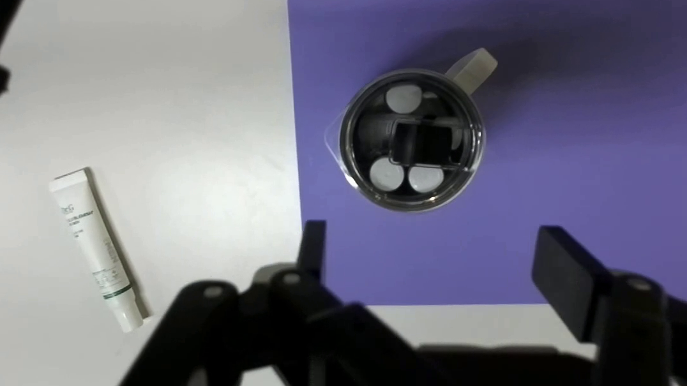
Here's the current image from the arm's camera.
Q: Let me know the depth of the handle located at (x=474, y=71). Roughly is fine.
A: 28 cm
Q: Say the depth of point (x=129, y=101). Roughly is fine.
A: 38 cm
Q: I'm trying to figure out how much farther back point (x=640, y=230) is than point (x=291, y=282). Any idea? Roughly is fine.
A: 26 cm
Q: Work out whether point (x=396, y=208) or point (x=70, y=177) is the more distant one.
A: point (x=70, y=177)
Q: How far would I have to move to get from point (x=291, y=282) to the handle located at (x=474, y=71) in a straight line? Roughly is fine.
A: 21 cm
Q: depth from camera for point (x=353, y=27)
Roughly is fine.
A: 35 cm
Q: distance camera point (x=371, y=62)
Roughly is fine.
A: 36 cm
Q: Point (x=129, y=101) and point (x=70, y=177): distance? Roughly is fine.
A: 8 cm
